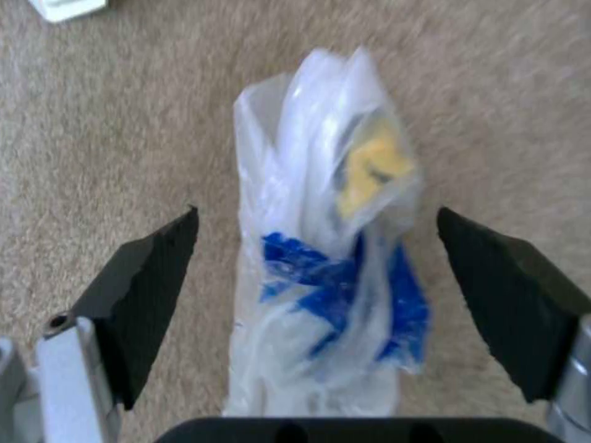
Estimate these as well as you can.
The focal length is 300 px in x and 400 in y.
Q: Guess how far the surface at (162, 126) is from the lens. Report lengths in cm. Digits only.
A: 15
Q: The surface at (169, 25) is how far from the camera? Report lengths in cm. Digits only.
A: 15
Q: Guess how far the surface at (54, 69) is from the lens. Report lengths in cm. Digits only.
A: 16
Q: From this vantage point, how far off is the surface at (25, 231)? Report lengths in cm. Digits only.
A: 16
